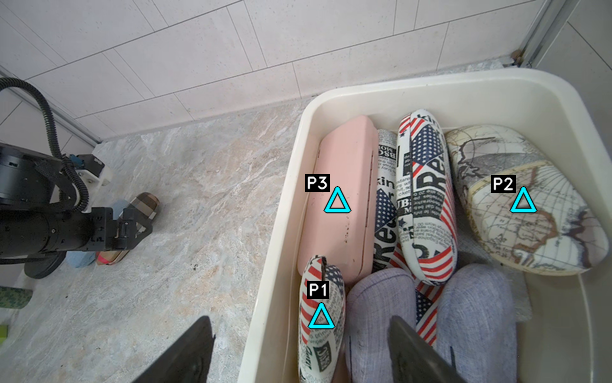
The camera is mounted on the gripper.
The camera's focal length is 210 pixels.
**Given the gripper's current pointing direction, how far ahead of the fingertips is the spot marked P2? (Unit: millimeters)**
Something like 75 millimetres.

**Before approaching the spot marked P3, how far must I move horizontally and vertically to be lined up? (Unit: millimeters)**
Needs 37 millimetres right and 1 millimetre up to point at the spot marked P3.

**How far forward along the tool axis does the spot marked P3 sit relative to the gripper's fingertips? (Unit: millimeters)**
It's 119 millimetres.

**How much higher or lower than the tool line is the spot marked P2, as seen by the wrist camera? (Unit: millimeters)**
Move 23 millimetres up.

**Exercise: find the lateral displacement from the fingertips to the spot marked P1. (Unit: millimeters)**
13 millimetres right.

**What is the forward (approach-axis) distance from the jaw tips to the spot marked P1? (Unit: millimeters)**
It's 18 millimetres.

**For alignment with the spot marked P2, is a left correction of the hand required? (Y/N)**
N

